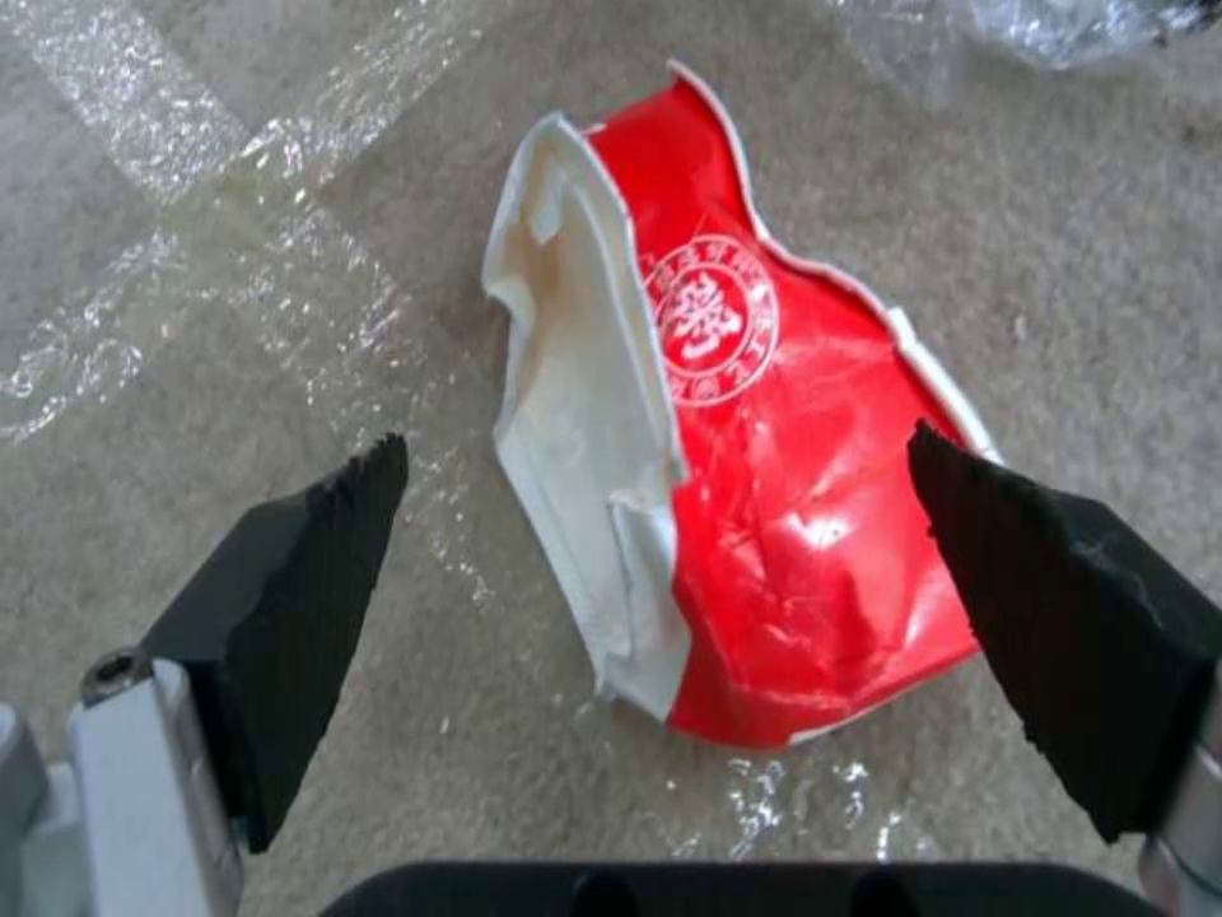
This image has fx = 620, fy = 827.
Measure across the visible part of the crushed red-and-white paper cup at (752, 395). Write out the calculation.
Real span ≈ 11.2 cm
Edge pixels: (517, 497), (912, 327)
Span in pixels = √((912 - 517)² + (497 - 327)²) = 430 px
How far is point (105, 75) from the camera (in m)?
0.258
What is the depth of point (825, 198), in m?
0.217
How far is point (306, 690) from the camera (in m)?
0.085
